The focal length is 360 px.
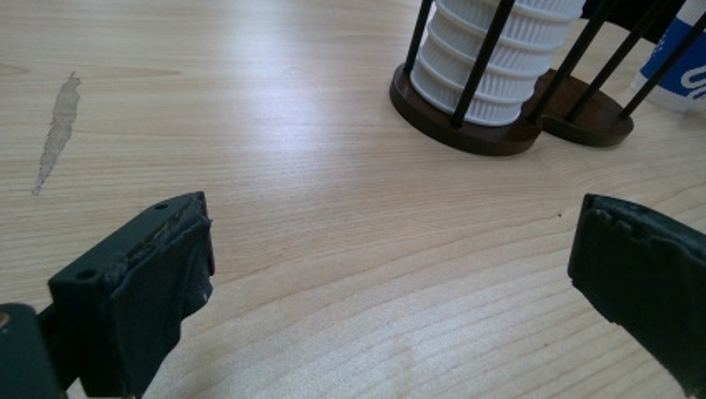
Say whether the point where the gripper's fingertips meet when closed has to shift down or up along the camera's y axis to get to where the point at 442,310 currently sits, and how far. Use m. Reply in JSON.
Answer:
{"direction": "down", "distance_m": 0.041}

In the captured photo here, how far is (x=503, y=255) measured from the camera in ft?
0.547

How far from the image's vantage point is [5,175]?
0.139 m

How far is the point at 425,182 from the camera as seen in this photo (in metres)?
0.192

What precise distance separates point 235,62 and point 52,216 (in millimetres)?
149

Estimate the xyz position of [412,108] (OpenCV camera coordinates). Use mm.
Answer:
(37, -57, 226)

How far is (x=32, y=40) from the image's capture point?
20.6 centimetres

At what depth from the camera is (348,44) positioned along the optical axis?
30.0cm

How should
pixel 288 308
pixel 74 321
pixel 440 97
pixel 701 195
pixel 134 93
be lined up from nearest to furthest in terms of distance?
pixel 74 321, pixel 288 308, pixel 134 93, pixel 440 97, pixel 701 195

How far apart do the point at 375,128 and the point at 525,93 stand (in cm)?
9.3

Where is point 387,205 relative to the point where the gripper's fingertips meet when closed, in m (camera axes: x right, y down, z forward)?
(0.006, 0.001, 0.062)

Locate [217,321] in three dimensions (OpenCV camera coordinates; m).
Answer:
(-0.044, 0.040, 0.118)

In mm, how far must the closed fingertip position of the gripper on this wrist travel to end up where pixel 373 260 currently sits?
44

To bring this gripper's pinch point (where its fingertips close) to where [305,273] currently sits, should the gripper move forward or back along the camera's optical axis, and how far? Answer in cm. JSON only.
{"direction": "forward", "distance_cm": 2.6}

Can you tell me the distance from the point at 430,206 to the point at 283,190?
7.2cm

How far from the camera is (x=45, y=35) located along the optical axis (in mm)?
213

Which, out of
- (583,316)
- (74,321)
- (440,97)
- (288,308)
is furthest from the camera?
(440,97)

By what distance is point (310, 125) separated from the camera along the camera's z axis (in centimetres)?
20.6

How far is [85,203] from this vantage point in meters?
0.138

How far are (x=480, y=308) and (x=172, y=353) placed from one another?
11.0 cm

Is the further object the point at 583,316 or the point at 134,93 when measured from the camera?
the point at 134,93

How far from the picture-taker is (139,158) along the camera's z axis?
160 mm

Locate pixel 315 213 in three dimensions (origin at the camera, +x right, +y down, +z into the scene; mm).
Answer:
(-17, 6, 160)

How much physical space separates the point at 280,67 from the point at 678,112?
15.36 inches

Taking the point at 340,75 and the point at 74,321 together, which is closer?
the point at 74,321

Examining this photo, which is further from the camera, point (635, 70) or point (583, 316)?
point (635, 70)

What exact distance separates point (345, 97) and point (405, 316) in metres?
0.154
